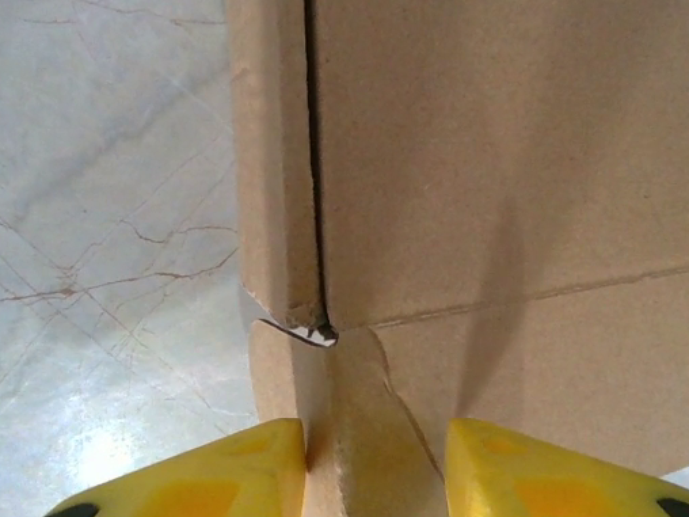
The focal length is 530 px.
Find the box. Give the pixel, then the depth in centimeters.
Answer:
(555, 122), 9.3 centimeters

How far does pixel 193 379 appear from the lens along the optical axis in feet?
0.439

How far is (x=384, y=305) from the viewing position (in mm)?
87

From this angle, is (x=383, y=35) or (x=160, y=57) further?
(x=160, y=57)

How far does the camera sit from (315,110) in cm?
7.9

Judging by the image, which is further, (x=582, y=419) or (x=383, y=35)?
(x=582, y=419)

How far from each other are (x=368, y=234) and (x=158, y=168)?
6.1 cm

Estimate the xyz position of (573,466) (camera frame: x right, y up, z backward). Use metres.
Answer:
(0.031, -0.028, -0.071)

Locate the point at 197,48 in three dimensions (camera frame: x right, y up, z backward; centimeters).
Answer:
(-3.3, 4.7, -11.8)

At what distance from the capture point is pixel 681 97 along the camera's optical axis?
0.103m

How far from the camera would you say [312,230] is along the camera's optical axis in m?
0.084

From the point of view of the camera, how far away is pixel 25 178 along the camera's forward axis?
0.112 metres

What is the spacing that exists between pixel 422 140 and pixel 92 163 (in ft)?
0.240

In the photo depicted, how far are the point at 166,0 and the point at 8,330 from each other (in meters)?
0.078

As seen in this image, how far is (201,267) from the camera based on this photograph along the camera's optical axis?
0.423 feet

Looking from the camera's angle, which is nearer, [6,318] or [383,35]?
[383,35]

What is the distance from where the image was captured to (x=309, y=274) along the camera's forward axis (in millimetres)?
85

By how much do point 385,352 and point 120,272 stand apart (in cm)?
6.8
